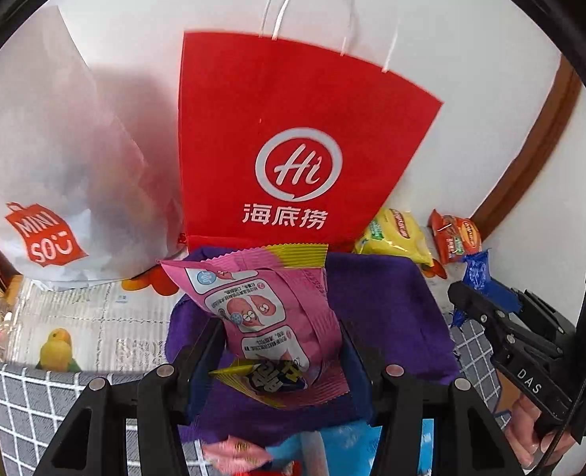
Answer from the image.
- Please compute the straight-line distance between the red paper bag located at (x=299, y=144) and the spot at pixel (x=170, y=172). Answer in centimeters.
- Roughly 17.4 cm
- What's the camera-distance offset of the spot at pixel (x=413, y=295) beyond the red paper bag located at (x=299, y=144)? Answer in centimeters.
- Roughly 12.5 cm
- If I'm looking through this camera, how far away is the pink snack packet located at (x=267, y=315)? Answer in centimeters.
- Roughly 9.0 cm
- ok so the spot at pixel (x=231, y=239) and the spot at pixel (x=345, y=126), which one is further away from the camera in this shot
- The spot at pixel (x=231, y=239)
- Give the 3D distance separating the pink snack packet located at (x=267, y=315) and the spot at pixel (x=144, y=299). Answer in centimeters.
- Roughly 23.2 cm
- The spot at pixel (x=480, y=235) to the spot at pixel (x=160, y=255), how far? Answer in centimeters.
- Roughly 74.6 cm
